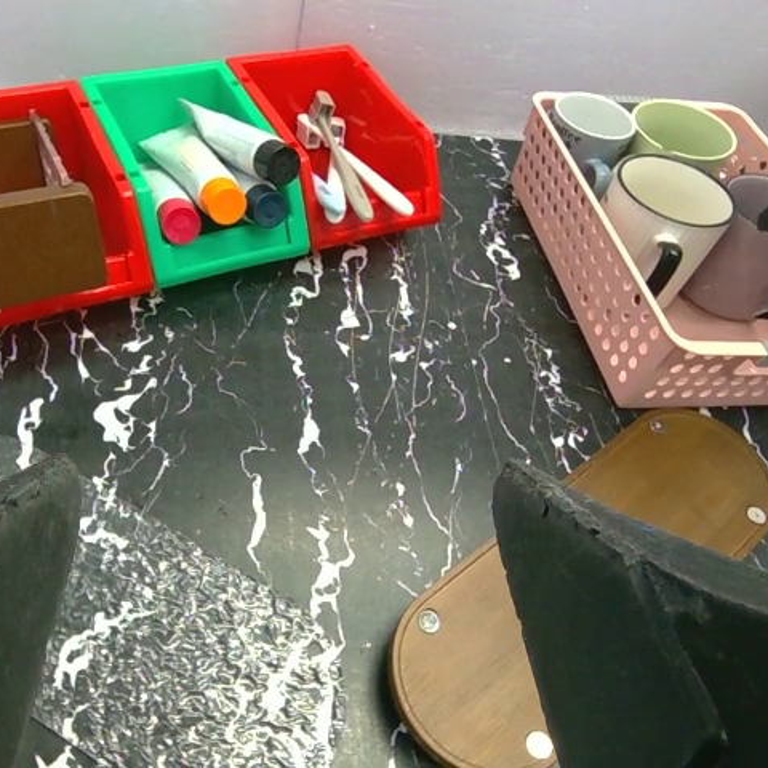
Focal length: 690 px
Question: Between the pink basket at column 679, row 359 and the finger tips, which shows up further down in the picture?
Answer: The finger tips are further down in the picture.

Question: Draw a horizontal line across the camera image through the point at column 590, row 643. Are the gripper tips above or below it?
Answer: The gripper tips appear above the point at column 590, row 643 in the camera image.

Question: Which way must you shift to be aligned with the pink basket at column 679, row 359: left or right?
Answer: Right, as far as I can tell.

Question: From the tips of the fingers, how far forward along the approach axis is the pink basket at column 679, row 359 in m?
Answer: About 0.218 m, forward only.

